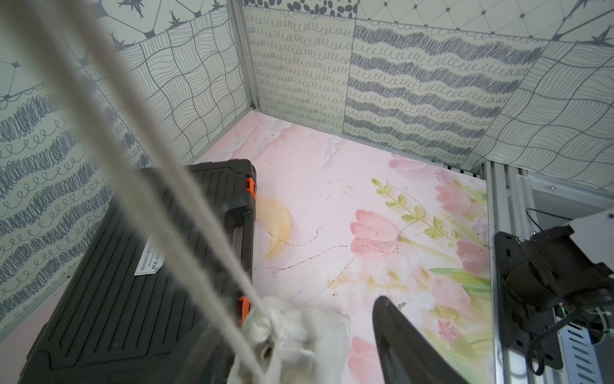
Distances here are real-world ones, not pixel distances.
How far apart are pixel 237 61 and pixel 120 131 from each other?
0.387 metres

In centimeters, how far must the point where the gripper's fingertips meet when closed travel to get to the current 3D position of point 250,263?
29.7

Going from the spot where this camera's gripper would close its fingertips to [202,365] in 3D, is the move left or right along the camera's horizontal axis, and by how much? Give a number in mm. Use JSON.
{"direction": "left", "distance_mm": 32}

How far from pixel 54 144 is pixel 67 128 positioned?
31 millimetres

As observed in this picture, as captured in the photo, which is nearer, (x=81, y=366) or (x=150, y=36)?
(x=81, y=366)

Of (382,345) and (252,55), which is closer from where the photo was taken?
(382,345)

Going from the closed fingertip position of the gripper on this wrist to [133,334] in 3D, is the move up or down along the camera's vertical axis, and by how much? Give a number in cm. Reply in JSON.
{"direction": "down", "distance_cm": 13.2}

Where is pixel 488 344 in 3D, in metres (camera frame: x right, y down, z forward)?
(0.286, 0.227, 0.332)

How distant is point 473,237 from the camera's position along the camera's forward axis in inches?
17.29

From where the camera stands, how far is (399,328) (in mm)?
73

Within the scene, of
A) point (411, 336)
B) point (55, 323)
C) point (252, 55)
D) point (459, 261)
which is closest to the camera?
point (411, 336)

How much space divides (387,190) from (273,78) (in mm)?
490

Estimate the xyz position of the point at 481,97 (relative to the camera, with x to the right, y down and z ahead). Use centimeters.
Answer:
(40.0, -18.8, 48.3)

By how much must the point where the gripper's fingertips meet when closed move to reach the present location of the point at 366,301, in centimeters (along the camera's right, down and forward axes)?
(11.0, 13.5, 27.8)

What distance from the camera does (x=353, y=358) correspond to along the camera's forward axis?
326mm

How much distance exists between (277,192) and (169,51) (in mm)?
383

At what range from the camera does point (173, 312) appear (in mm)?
299

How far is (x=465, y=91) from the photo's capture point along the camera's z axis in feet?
1.600

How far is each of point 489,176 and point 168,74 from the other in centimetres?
80.5

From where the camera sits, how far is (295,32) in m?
0.575

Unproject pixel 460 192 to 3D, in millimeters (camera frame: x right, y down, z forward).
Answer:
(372, 13, 509)

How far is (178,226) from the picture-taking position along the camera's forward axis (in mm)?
382

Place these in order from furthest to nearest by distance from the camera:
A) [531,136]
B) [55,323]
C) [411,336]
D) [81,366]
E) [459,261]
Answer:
[531,136], [459,261], [55,323], [81,366], [411,336]

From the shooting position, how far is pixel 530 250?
0.302 metres

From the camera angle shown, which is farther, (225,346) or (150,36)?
(150,36)

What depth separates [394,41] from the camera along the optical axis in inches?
19.10

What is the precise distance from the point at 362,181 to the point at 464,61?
315 mm
